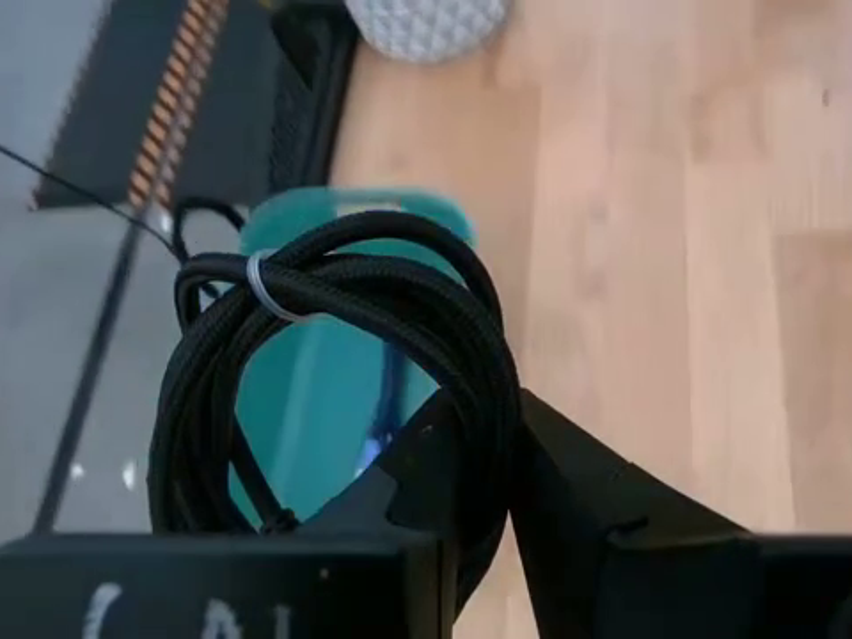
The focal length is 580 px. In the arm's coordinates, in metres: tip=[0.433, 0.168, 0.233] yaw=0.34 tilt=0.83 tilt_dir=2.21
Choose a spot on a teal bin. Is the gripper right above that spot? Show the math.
Teal bin: at (313, 371)
Spot straight below the gripper: (480, 425)
Error right in the image ~ -0.159 m
Error up in the image ~ 0.105 m
Image right, in the arm's axes = (cos(yaw), sin(yaw)) = (cos(0.34), sin(0.34)) = (0.943, 0.333)
Image up, in the arm's axes = (-sin(yaw), cos(yaw)) = (-0.333, 0.943)
Move = error right * image right + error up * image up = -0.159 * (0.943, 0.333) + 0.105 * (-0.333, 0.943) = (-0.185, 0.046) m
New position = tip + move = (0.433, 0.168) + (-0.185, 0.046) = (0.248, 0.214) m
Length of the move = sqrt((-0.185)**2 + 0.046**2) = 0.191 m
Lined up (within 0.02 m)? 0.191 >= 0.02, so no
